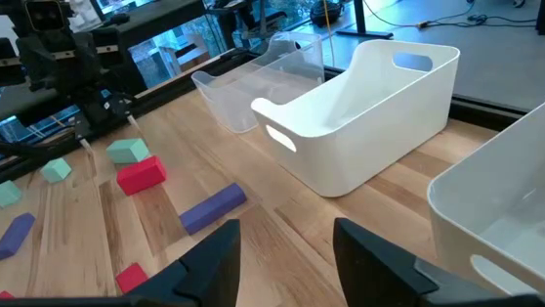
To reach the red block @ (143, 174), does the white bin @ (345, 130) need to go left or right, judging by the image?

Left.

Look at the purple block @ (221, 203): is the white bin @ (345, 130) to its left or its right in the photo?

Right.

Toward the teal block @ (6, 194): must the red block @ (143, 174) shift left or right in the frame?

Left.

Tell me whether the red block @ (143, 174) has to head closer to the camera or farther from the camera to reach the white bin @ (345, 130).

Closer.

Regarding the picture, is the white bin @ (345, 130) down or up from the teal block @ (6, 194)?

Up.

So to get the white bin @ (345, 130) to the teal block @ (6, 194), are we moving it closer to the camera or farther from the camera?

Farther.

